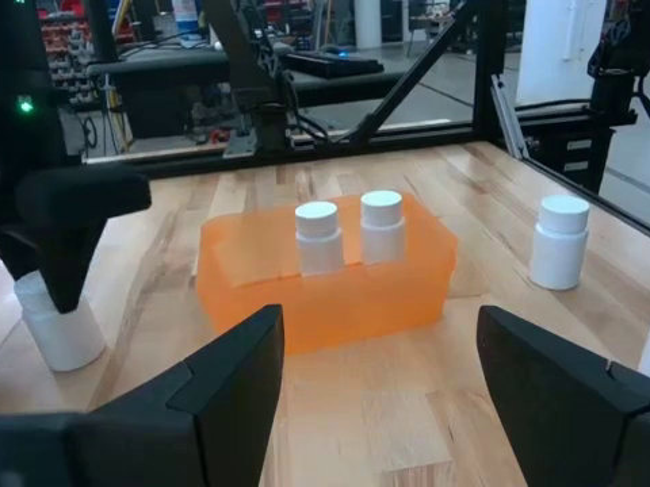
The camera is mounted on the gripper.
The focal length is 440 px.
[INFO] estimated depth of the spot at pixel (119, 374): 33 cm
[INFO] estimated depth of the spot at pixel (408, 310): 32 cm
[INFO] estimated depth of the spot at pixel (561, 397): 7 cm
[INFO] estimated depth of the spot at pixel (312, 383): 30 cm
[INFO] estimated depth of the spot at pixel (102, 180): 24 cm
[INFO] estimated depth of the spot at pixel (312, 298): 29 cm
